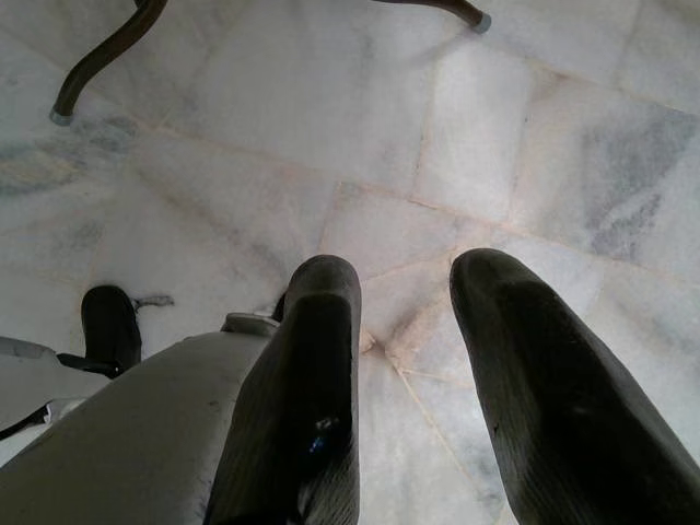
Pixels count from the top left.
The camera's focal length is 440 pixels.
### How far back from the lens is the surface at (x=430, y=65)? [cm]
Approx. 66.3 cm.

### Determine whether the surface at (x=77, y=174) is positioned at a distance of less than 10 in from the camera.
No.

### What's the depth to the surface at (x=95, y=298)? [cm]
Approx. 60.5 cm.

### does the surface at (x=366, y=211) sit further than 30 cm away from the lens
Yes.

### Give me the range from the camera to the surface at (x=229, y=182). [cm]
Approx. 63.5 cm.

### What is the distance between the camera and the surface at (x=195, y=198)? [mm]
Approx. 633 mm.

